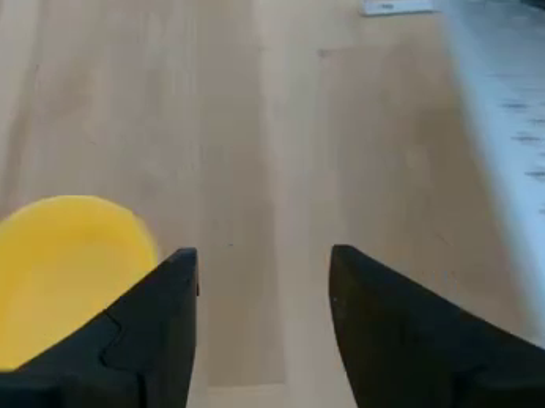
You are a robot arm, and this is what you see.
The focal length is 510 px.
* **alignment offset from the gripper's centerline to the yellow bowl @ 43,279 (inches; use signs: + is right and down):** -4.7, 4.7
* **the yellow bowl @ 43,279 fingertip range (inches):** 9.9
